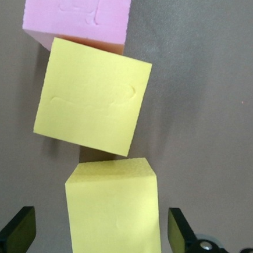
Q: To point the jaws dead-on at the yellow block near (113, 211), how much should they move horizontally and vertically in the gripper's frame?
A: 0.9 cm to the right, then 1.3 cm up
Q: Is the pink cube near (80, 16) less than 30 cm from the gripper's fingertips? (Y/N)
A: Y
